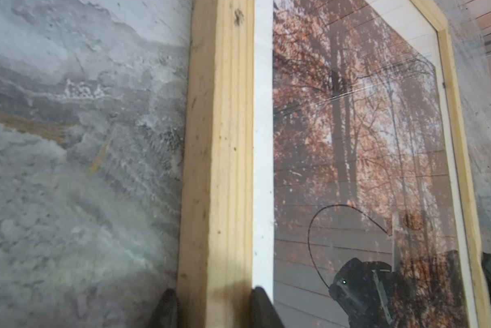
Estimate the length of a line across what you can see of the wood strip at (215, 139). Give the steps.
True size ≈ 2.6 cm
Endpoints: (186, 139), (252, 139)
Size in pixels = 252 − 186 = 66 px
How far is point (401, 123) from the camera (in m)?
0.22
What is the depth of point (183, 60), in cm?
11.7
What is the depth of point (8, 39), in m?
0.08
